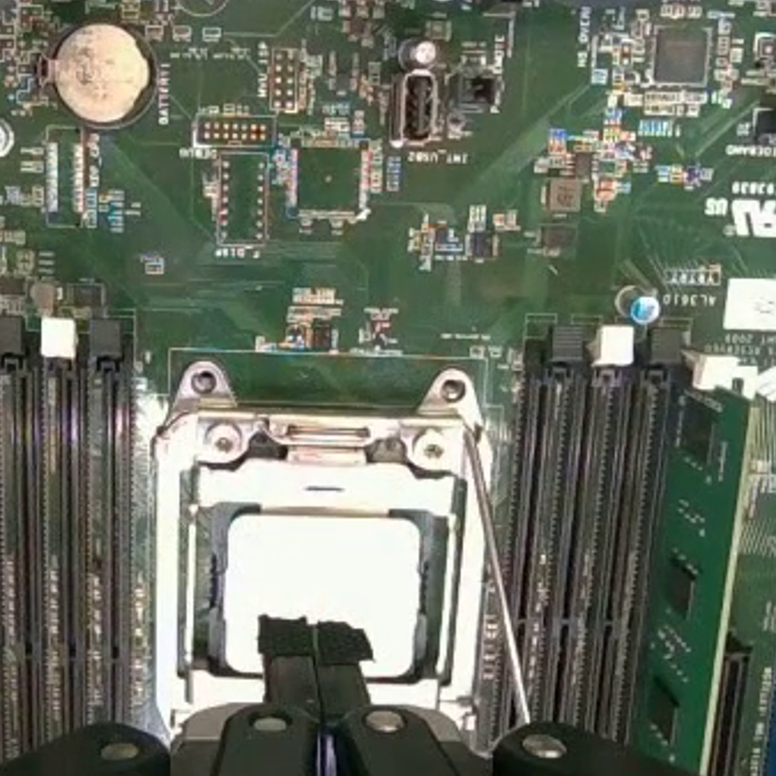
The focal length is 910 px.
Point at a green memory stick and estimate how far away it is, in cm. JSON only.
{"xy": [701, 551], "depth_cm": 18.9}
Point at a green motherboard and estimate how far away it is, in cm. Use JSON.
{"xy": [286, 206], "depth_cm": 20.1}
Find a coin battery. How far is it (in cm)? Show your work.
Position in the image: (104, 74)
Edges: (66, 37), (137, 109)
Apparent span = √((137 − 66)² + (109 − 37)²) = 101 px
Actual span ≈ 2.1 cm
Depth = focal length × actual span ÷ apparent span = 910 × 2.1 ÷ 101 = 18.9 cm
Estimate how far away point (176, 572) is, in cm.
21.4
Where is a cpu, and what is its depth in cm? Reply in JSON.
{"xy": [321, 581], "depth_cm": 20.6}
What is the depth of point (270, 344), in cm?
20.6
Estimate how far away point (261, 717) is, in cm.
11.9
